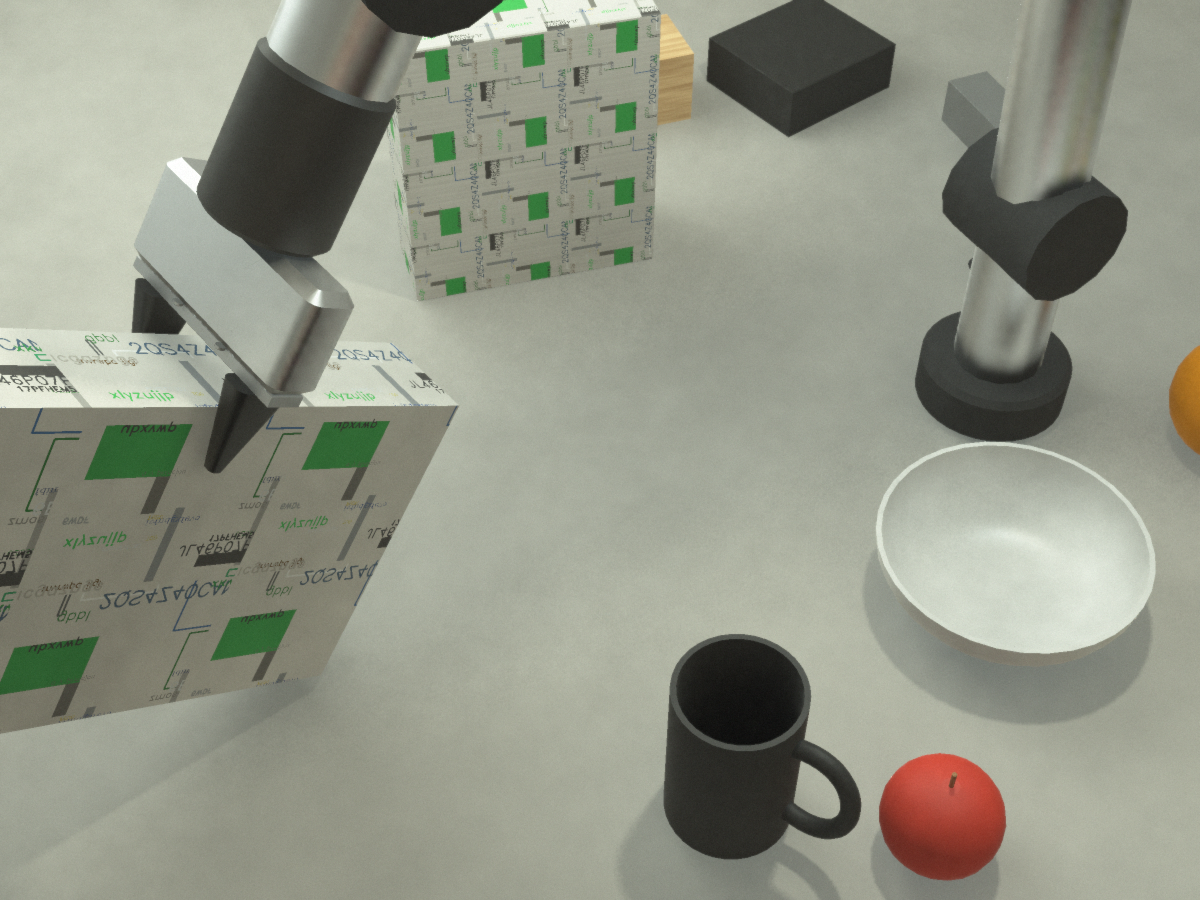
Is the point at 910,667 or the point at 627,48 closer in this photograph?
the point at 910,667

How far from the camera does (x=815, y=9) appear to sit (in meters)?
1.266

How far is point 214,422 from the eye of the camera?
0.678 metres

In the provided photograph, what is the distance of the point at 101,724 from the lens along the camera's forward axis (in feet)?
2.808

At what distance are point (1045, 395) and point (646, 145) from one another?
30.0 centimetres

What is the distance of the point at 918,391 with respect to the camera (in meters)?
1.019

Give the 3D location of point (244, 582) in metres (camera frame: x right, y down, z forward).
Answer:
(-0.170, 0.063, 0.767)

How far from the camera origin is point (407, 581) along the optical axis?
923 mm

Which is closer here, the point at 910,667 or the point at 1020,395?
the point at 910,667

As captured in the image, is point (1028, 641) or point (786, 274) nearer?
point (1028, 641)

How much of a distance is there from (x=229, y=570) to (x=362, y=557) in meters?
0.087

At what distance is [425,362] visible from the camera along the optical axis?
41.25 inches

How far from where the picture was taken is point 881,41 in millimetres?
1235

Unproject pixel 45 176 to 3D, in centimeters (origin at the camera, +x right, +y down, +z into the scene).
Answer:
(-40.9, -20.2, 118.3)

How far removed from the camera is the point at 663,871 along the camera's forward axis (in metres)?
0.797

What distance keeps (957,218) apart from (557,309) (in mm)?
283

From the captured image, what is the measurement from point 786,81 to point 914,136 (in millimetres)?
108
